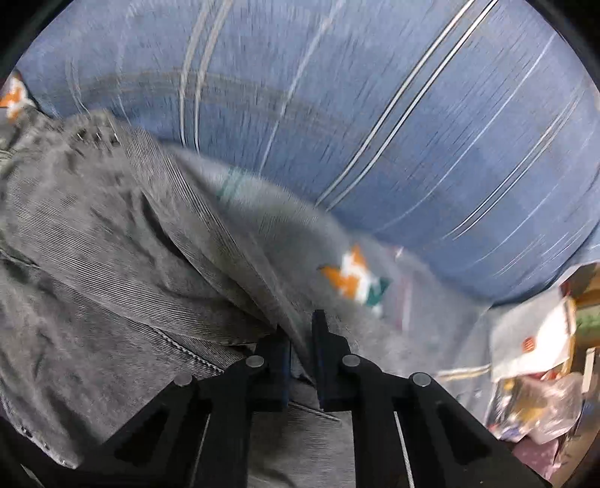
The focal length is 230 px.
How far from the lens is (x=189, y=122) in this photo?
17.8 centimetres

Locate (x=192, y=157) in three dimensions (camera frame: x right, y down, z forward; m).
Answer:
(-0.102, -0.096, 0.190)

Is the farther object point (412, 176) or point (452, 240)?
point (452, 240)

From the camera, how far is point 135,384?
11.7 centimetres

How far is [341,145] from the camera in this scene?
0.192m

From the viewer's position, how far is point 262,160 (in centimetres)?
21.9

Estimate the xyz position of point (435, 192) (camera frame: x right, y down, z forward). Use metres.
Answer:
(0.151, -0.072, 0.217)

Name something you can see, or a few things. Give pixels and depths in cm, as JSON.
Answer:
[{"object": "pants", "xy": [105, 244], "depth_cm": 13.0}, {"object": "orange-and-white motif", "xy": [350, 275], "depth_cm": 23.4}]

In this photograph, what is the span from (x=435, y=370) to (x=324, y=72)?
0.359 metres

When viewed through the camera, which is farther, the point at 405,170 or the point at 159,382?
the point at 405,170

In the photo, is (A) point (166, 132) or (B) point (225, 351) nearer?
(B) point (225, 351)

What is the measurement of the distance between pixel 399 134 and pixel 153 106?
23.7 cm

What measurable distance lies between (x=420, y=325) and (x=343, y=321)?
0.414 feet

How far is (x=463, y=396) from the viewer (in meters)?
0.266

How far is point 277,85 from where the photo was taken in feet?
0.484

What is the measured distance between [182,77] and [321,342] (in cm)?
22.4

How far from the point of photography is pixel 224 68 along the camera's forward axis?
0.435 feet

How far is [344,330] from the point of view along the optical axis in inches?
8.08
